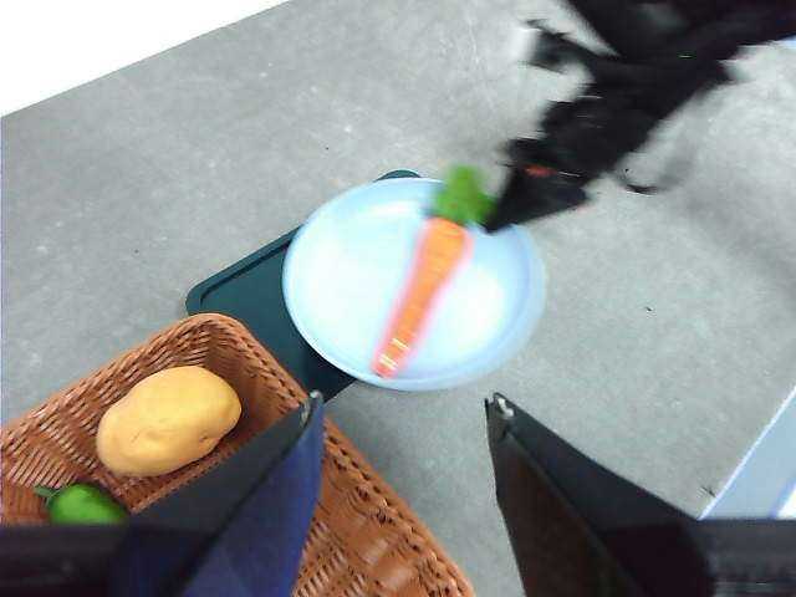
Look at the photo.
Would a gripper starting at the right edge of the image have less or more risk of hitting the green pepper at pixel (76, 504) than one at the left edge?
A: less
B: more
A
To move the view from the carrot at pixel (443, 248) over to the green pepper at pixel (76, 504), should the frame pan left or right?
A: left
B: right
A
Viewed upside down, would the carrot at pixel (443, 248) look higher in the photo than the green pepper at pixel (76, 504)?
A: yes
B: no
B
